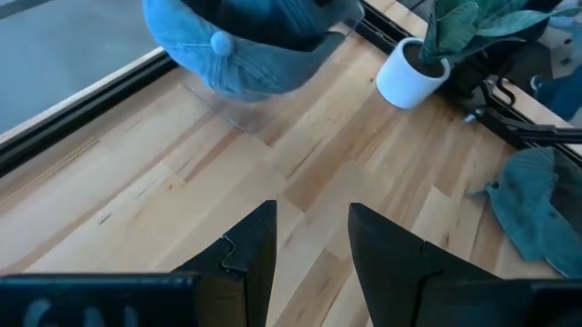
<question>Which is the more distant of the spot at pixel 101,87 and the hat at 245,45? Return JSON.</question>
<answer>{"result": "spot at pixel 101,87"}</answer>
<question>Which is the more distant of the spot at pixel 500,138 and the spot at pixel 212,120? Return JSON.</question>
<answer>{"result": "spot at pixel 500,138"}</answer>
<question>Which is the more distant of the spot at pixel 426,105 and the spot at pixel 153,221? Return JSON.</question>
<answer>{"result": "spot at pixel 426,105"}</answer>
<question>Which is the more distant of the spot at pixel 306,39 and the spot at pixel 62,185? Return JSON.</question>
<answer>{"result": "spot at pixel 62,185"}</answer>
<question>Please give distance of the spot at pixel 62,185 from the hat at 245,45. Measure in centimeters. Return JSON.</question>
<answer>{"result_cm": 27.2}</answer>
